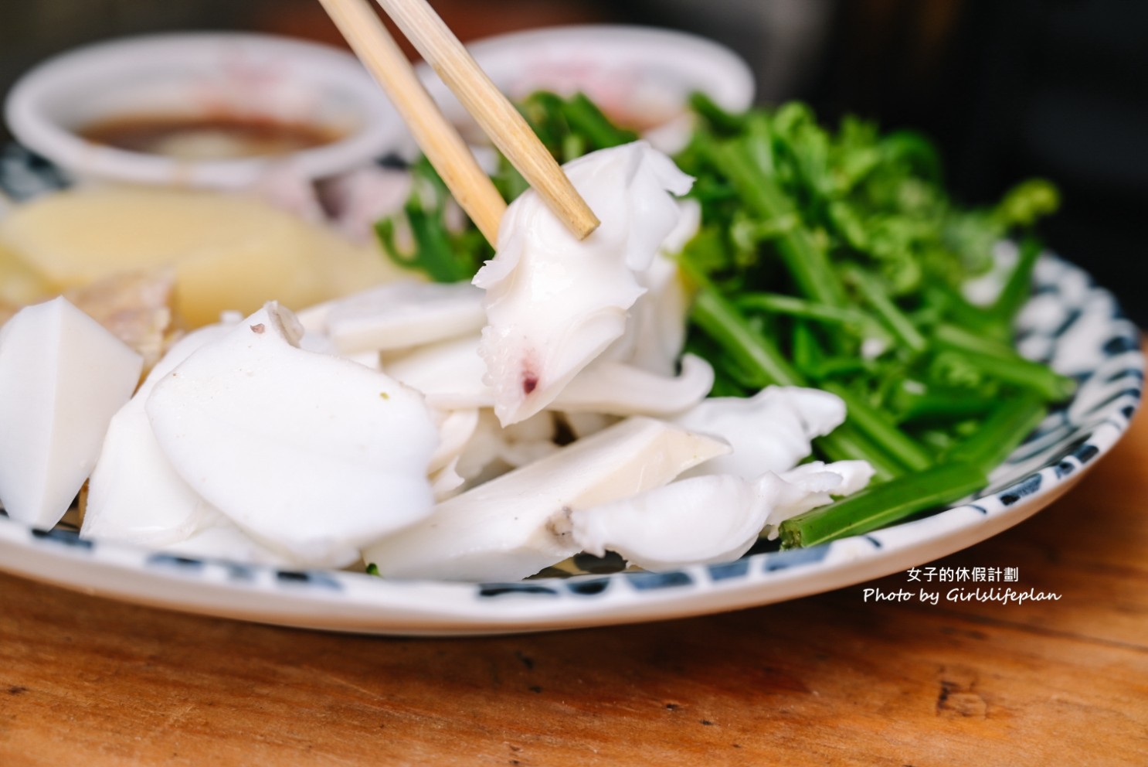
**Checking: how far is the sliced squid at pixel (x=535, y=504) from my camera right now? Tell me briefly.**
The depth is 201 millimeters.

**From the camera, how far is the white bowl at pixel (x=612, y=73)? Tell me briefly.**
The white bowl at pixel (x=612, y=73) sits about 375 millimeters away.

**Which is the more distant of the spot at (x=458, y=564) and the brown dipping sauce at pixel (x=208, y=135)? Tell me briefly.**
The brown dipping sauce at pixel (x=208, y=135) lies farther out.

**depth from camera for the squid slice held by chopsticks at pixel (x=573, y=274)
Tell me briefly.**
I'd say 198 millimeters.

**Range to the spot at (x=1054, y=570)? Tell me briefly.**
That's 233 millimeters.

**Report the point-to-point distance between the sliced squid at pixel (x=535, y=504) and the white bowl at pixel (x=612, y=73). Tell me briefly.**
197 millimeters

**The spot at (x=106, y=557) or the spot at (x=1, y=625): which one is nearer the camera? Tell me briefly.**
The spot at (x=106, y=557) is closer.

